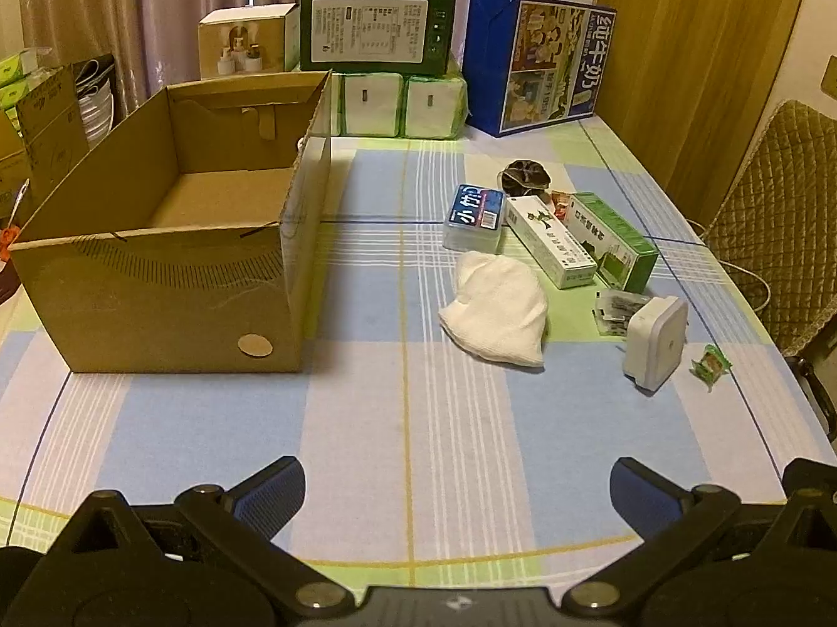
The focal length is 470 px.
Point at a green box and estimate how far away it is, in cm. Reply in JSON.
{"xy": [626, 256], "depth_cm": 42.5}
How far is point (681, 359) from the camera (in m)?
0.392
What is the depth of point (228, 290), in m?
0.269
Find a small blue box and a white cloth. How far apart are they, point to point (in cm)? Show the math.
Small blue box: at (535, 56), depth ≈ 60.8 cm
White cloth: at (496, 316), depth ≈ 36.7 cm
Difference in the image plane ≈ 42.9 cm
Depth difference = 60.8 - 36.7 = 24.1 cm
Straight-line distance = √(difference in the image plane² + depth difference²) = √(42.9² + 24.1²) = 49.2 cm
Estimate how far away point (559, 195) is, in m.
0.554
